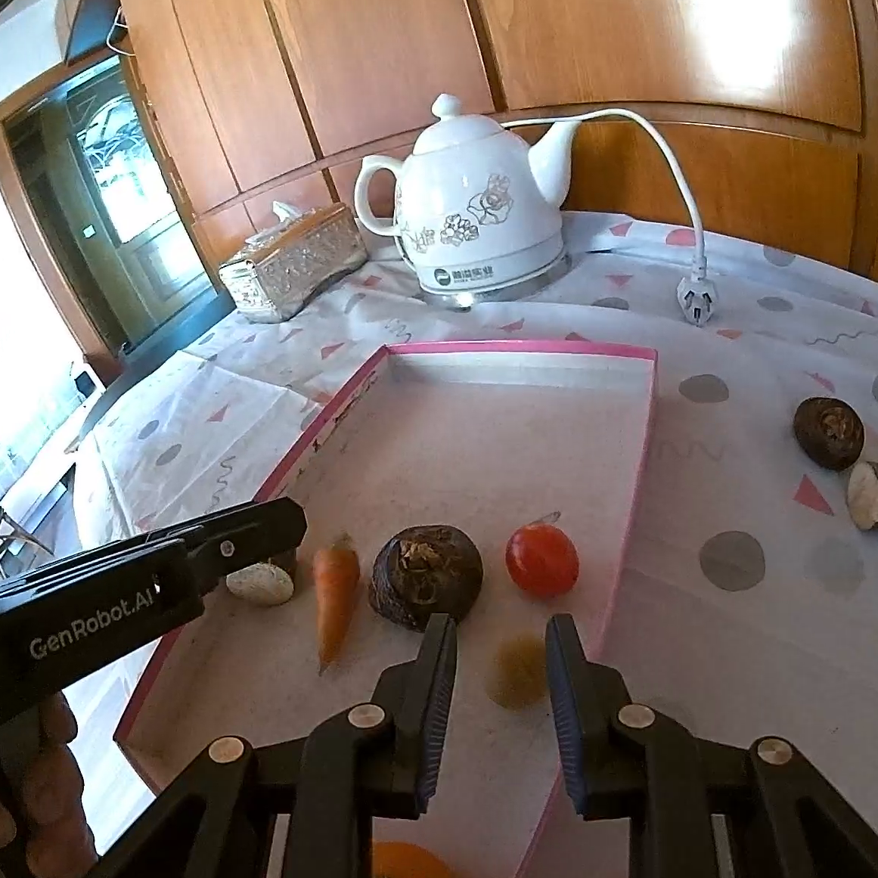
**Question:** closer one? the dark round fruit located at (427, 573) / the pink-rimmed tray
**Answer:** The dark round fruit, by the look of it.

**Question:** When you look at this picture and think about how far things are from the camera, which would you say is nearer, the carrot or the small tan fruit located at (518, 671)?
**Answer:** The small tan fruit is closer.

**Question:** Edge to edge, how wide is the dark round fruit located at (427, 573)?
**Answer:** Somewhere near 4.5 cm.

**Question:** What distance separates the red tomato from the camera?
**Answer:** It's 17.4 cm away.

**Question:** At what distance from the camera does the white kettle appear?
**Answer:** Maybe 31.9 cm.

